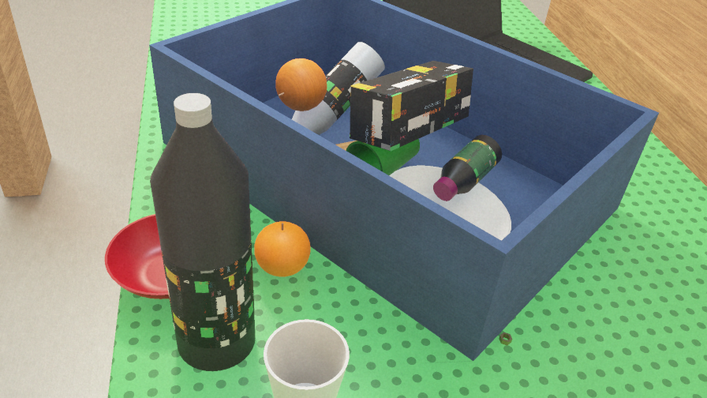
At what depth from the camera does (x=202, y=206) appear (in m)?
0.546

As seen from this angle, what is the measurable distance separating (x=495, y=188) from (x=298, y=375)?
18.18 inches

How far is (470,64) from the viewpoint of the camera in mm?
1020

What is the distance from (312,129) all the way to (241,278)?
0.381 metres

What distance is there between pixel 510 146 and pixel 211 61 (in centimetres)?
50.1

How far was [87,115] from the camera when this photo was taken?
246.1 cm

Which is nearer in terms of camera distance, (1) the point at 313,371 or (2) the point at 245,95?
(1) the point at 313,371

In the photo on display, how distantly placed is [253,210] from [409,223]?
29.1 cm

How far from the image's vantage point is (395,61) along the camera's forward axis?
3.694 feet

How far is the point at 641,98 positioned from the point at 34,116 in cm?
182.7

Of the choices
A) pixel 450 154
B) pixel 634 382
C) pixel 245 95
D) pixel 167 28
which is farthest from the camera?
pixel 167 28

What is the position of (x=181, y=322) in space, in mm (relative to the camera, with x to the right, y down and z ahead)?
(-178, 127, 652)

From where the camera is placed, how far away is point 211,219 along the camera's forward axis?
55.8 cm

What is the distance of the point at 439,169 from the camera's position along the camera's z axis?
88.3 centimetres

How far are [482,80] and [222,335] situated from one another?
59.9 cm

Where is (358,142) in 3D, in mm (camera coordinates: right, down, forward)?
(7, -73, 822)

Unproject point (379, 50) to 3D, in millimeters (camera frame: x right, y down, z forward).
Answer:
(48, -267, 1140)

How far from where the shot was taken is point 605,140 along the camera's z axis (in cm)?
91.8

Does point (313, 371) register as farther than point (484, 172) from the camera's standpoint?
No

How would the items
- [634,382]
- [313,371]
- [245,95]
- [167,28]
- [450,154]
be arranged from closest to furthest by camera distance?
[313,371] < [634,382] < [245,95] < [450,154] < [167,28]

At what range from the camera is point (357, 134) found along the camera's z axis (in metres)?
0.816

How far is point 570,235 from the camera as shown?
801mm

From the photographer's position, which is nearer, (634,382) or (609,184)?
(634,382)
